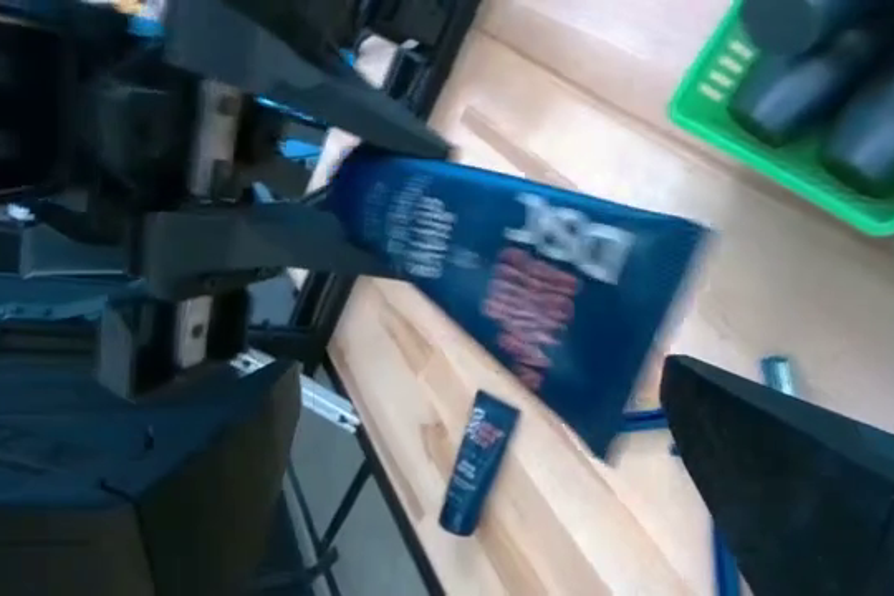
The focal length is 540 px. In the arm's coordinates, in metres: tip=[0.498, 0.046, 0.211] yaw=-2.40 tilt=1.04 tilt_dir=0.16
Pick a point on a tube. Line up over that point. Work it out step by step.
Tube: pixel (520, 298)
Going straight down, the gripper lands at: (870, 379)
Gap right in the picture ≈ 0.011 m (measured parallel to the ground, though from here the point appears left of the landing spot)
Gap up in the picture ≈ 0.016 m
Picture right, in the arm's axes = (cos(yaw), sin(yaw)) = (cos(-2.40), sin(-2.40)) = (-0.737, -0.675)
Picture up, in the arm's axes = (-sin(yaw), cos(yaw)) = (0.675, -0.737)
Move = gap right × picture right + gap up × picture up = 0.011 × (-0.737, -0.675) + 0.016 × (0.675, -0.737) = (0.003, -0.019) m
Target = tip + move = (0.498, 0.046) + (0.003, -0.019) = (0.501, 0.027) m
Length of the move = √(0.003² + (-0.019)²) = 0.019 m
Lined up before the move (within 0.02 m)? 0.019 < 0.02, so yes
